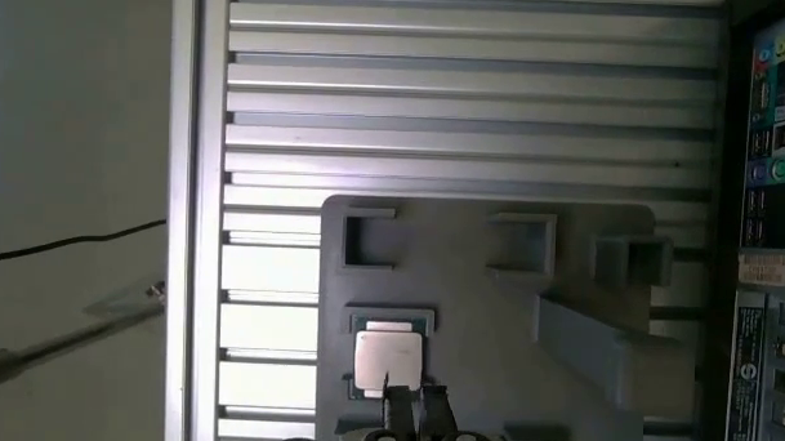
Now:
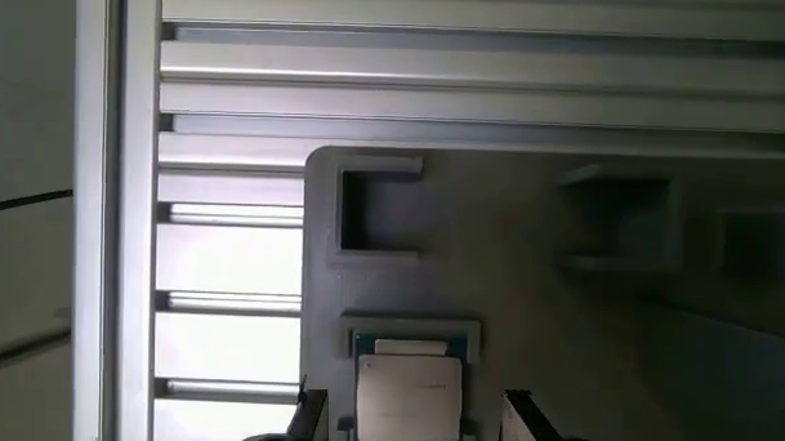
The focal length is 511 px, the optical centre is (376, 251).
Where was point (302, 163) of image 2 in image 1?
[319, 205]
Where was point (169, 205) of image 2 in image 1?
[230, 232]
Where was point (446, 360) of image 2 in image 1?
[412, 335]
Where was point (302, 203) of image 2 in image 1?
[319, 232]
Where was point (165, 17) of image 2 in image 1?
[228, 108]
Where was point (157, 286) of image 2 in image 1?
[222, 287]
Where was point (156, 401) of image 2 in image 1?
[220, 363]
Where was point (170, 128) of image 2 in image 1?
[230, 181]
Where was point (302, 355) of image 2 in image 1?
[319, 332]
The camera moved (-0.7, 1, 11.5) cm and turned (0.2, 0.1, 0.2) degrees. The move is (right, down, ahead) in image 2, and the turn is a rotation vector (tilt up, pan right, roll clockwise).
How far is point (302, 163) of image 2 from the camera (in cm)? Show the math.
In image 1: (319, 205)
Lens distortion: small
Without the rotation = (319, 205) rotated by (-0.2, -0.1, -0.2) degrees = (318, 207)
Disparity in y = 207 - 163 = 44 px
Pixels from centre = 207 - 251 = -44 px
Depth = (focal length × move down - pixels from centre × move ahead) / disparity = (511 × 1 - (-44) × 11.5) / 44 = (511 - (-506)) / 44 = 1017 / 44 = 23.1 cm
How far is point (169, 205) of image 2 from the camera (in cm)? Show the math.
In image 1: (230, 232)
Lens distortion: small
Without the rotation = (230, 232) rotated by (-0.2, -0.1, -0.2) degrees = (229, 234)
Disparity in x = 229 - 169 = 60 px
Pixels from centre = 229 - 376 = -147 px
Depth = (focal length × move right - pixels from centre × move ahead) / disparity = (511 × (-0.7) - (-147) × 11.5) / 60 = (-357.7 - (-1690.5)) / 60 = 1332.8 / 60 = 22.2 cm
